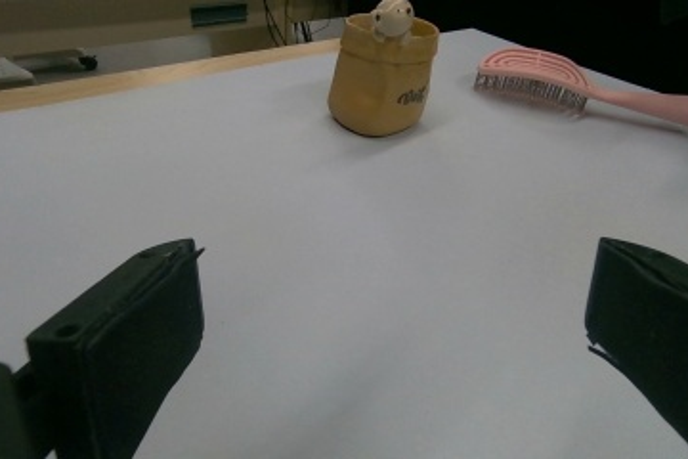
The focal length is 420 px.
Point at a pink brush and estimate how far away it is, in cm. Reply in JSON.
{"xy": [530, 73], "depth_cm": 41.6}
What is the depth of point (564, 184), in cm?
31.6
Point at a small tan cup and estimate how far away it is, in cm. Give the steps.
Location: (381, 75)
Endpoints: (337, 65), (428, 84)
Size in pixels = √((428 − 337)² + (84 − 65)²) = 93 px
Real size ≈ 7.4 cm
Depth = focal length × real size / size in pixels = 420 × 7.4 / 93 = 33.4 cm
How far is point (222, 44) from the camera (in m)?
1.915
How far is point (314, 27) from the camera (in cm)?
200.7
